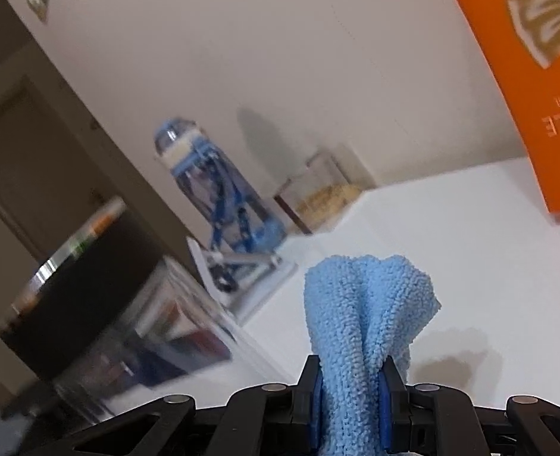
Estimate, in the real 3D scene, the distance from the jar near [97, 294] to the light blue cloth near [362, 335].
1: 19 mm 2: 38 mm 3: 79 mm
3: 79 mm
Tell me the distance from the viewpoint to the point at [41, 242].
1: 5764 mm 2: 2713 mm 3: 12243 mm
2: 2713 mm
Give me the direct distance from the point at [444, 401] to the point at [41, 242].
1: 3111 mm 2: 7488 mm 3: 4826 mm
1: 3111 mm
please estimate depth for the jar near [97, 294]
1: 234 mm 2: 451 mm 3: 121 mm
3: 121 mm
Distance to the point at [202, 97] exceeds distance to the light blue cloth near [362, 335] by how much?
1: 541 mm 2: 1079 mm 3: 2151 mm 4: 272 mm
1: 541 mm
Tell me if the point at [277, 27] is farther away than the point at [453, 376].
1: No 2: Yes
2: Yes
